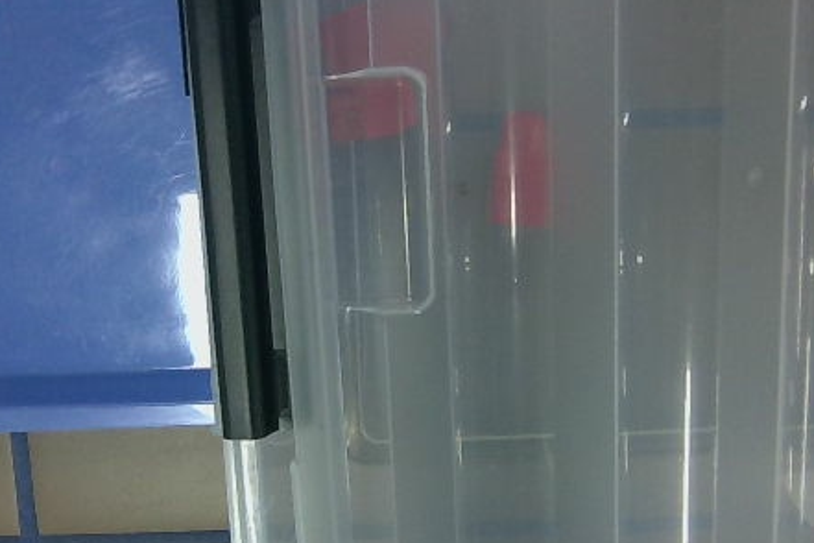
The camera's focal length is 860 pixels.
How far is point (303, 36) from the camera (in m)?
0.286
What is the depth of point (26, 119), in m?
0.456
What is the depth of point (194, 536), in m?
0.507
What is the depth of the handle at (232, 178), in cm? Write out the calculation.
Real span ~ 2.3 cm
Endpoints: (202, 181), (270, 175)
Span in the image = sqrt((270 - 202)**2 + (181 - 175)**2) = 68 px
Depth = focal length * real span / span in the image = 860 * 2.3 / 68 = 29.1 cm
